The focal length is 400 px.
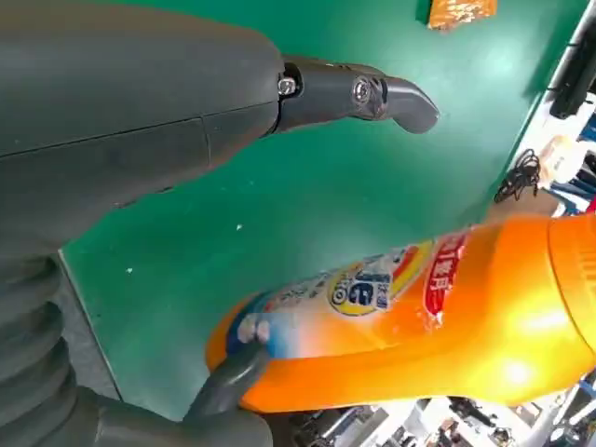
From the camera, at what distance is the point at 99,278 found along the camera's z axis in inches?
11.15

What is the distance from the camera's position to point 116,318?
0.314m

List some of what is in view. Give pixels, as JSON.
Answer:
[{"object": "bottle", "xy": [453, 317]}]

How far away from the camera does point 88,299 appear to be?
0.288 m

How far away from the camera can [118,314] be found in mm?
314

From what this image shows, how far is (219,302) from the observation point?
1.274ft

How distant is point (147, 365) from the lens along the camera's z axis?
0.372 meters

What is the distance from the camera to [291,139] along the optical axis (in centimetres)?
32.9

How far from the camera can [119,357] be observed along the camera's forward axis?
34.0 centimetres
